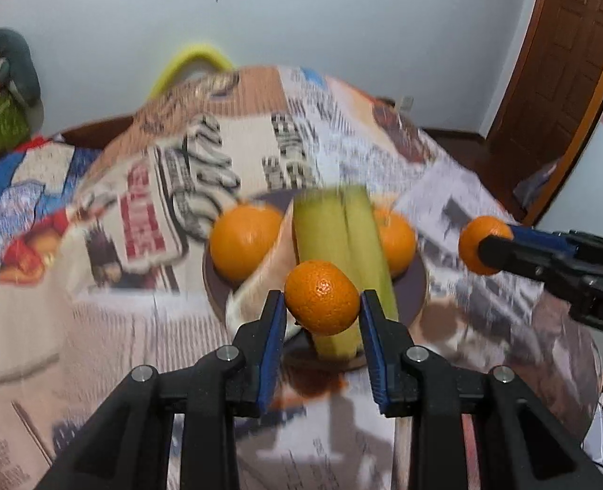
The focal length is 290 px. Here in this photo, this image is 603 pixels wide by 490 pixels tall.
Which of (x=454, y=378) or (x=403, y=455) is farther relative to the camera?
(x=403, y=455)

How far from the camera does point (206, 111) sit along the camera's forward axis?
42.9 centimetres

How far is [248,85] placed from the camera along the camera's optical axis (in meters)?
0.495

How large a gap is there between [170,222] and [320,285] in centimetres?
21.7

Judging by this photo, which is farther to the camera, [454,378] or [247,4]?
[247,4]

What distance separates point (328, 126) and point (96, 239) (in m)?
0.413

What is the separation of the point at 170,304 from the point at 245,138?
0.289 m

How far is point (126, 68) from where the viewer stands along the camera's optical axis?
984 mm

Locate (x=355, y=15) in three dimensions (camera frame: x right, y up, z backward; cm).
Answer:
(24.8, 114.4, -110.2)

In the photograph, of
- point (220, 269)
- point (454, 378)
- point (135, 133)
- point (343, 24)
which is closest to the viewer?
point (454, 378)

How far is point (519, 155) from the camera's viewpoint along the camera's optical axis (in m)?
1.610

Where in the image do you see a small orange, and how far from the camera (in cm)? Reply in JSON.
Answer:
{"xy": [321, 296], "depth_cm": 11.0}

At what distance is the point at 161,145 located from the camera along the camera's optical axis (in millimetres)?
410

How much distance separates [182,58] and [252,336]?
138.5 centimetres

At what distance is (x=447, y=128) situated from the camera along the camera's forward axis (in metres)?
1.856

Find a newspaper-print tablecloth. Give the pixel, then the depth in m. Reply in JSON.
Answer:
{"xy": [135, 252], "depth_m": 0.230}

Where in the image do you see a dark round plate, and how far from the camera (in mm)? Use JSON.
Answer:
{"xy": [413, 294], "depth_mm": 230}

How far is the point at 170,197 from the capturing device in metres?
0.298

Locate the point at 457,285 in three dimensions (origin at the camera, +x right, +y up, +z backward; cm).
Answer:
(14.9, -4.1, -24.8)

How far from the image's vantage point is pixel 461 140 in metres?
1.952
